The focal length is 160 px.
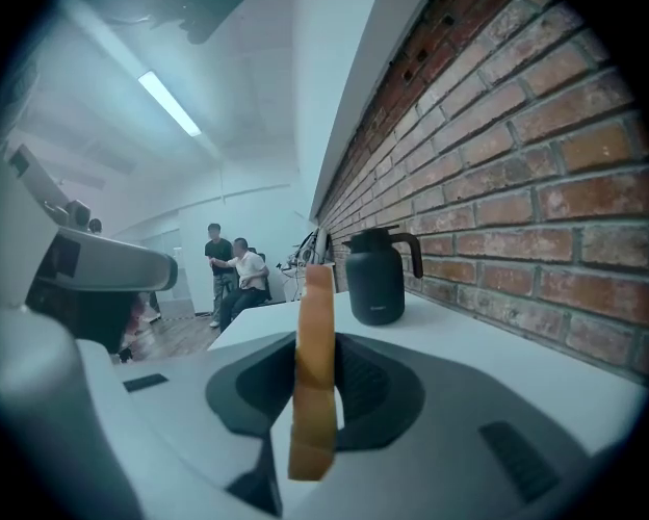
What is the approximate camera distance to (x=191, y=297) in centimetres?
235.8

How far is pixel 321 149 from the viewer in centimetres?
76.3

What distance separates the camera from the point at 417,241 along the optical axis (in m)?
0.331

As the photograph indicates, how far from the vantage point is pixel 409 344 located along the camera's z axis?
0.247m

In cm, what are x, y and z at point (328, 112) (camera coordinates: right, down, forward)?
(1.6, -62.1, 51.8)

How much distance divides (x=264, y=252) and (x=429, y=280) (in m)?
2.476

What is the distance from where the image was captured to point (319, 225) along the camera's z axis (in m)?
2.360

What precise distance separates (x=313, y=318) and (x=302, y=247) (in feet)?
5.067

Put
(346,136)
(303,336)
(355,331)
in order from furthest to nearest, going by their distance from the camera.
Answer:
(346,136) > (355,331) > (303,336)

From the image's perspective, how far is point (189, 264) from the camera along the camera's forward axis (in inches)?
91.52

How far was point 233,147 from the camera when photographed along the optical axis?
2.249 m

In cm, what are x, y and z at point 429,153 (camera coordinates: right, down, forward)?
(25.8, -26.2, 30.1)

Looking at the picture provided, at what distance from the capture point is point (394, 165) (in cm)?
44.6

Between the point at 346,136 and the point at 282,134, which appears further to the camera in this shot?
the point at 282,134

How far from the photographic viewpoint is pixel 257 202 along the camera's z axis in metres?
2.419

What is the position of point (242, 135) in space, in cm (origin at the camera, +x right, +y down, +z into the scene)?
(-140.5, -213.9, 209.8)

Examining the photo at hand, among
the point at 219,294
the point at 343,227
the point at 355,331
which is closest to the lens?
the point at 355,331

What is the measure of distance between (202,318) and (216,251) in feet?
3.880

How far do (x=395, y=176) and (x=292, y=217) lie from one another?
2.240 metres

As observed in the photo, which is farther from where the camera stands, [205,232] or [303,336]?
[205,232]

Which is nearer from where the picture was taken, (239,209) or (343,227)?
(343,227)

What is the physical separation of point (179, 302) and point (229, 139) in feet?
10.464

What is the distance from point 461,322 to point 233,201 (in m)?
3.008
